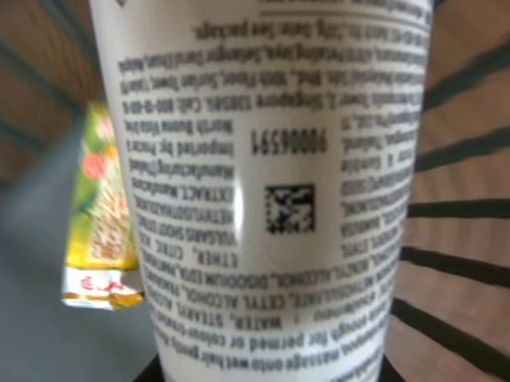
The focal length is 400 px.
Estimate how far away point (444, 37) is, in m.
0.157
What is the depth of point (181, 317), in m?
0.061
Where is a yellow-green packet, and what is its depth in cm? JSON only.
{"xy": [101, 282], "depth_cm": 25.9}
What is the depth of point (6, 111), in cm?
23.1
